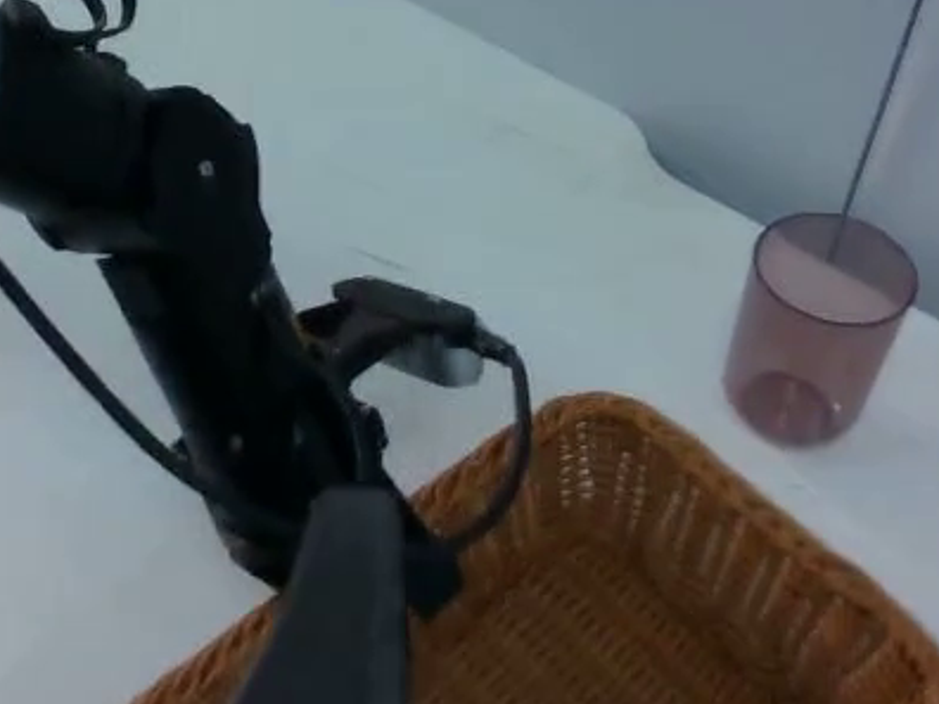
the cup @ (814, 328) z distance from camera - 636 mm
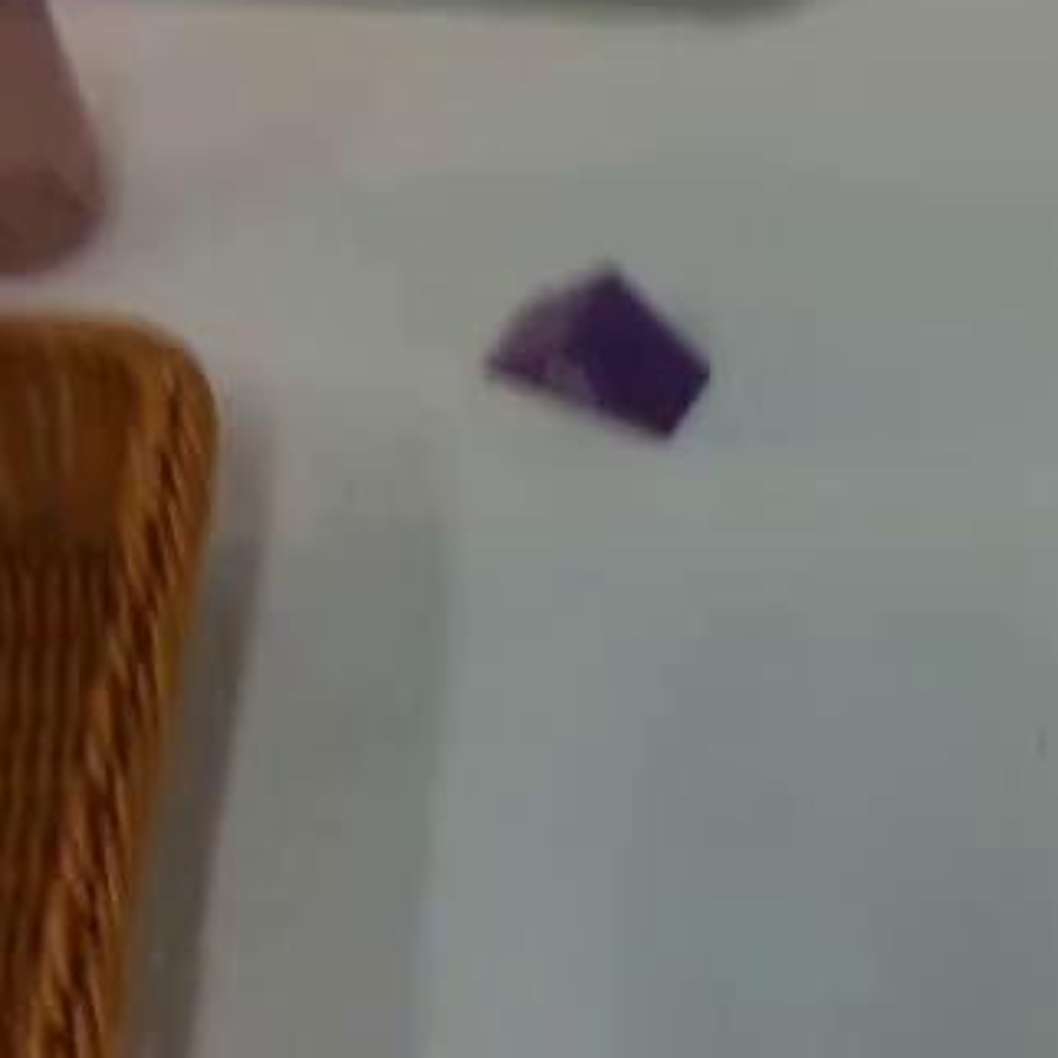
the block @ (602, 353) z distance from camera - 534 mm
